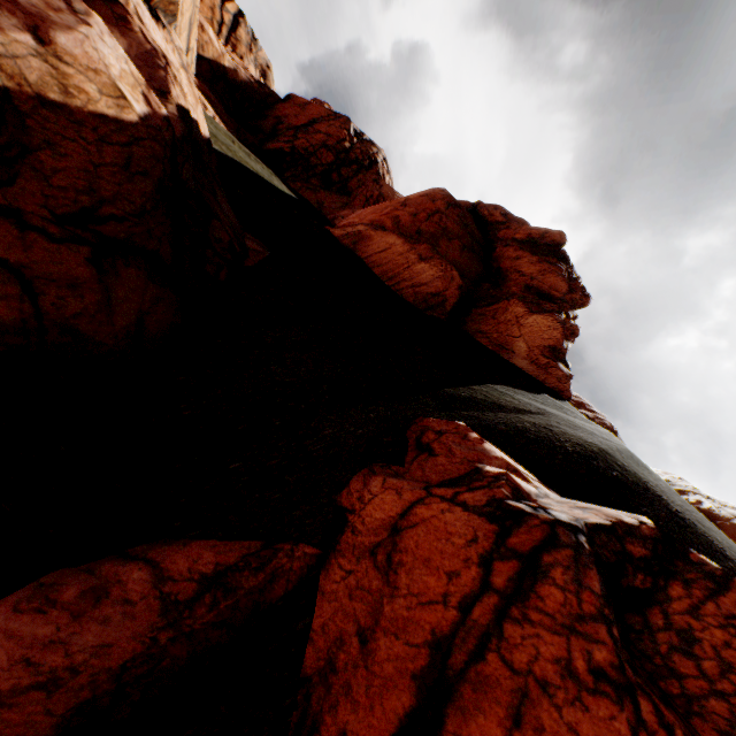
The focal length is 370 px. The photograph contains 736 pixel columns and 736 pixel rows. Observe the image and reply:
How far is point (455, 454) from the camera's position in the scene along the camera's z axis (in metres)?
5.60

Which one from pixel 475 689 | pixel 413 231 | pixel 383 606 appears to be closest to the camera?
pixel 475 689

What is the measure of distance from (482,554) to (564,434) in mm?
4486

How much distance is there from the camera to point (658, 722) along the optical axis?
2.64 meters

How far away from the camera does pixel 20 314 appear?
4.91 meters

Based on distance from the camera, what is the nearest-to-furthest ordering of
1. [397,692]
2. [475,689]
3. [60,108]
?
[475,689] → [397,692] → [60,108]

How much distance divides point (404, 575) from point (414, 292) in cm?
1323

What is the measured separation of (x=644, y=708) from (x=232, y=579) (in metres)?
3.75

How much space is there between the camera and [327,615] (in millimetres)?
3957

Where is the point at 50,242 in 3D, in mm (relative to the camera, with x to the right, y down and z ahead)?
(-4739, -1877, 5484)

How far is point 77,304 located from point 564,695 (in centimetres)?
732

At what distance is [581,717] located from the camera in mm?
2715

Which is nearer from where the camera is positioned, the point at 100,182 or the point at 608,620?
the point at 608,620

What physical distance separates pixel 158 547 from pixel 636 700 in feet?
15.6

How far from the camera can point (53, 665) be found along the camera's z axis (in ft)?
9.92

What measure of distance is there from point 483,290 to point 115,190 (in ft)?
47.2

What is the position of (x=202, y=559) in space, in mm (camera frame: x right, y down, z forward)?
(-1841, 2136, 4105)

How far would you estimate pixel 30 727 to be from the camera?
286 cm

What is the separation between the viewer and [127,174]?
659cm

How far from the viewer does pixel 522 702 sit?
9.31 feet

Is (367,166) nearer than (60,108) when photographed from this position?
No

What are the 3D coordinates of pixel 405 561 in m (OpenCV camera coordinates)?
(0.41, 2.15, 4.08)

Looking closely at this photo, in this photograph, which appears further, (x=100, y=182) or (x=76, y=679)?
(x=100, y=182)
